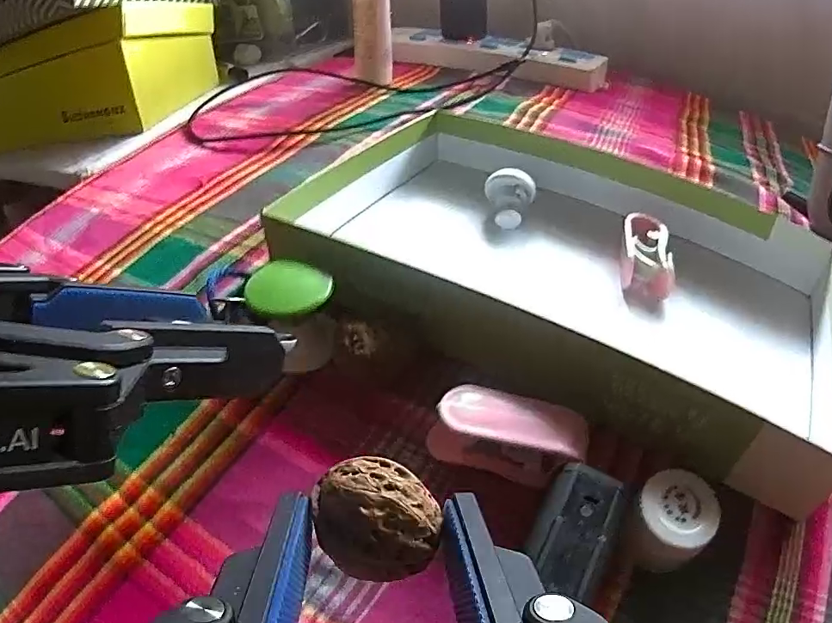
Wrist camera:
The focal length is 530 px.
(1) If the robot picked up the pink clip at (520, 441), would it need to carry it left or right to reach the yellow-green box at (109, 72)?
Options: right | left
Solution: left
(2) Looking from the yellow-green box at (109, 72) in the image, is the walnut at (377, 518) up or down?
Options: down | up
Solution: down
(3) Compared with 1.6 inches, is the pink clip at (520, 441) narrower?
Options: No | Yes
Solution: Yes
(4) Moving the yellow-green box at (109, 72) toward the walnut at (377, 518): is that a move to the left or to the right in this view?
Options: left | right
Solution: right
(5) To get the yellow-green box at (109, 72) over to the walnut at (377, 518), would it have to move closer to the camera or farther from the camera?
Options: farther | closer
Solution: closer
